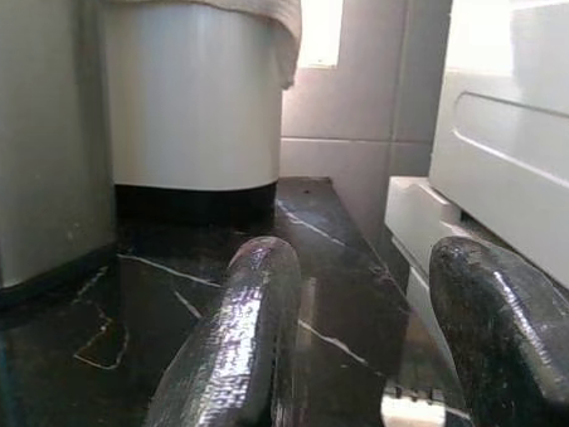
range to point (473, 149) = 0.35 metres
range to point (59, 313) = 0.28 metres
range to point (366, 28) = 0.55 metres
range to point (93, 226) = 0.34 metres
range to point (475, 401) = 0.08 metres
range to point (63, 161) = 0.30 metres
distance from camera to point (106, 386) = 0.22 metres
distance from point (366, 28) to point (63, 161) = 0.38 metres
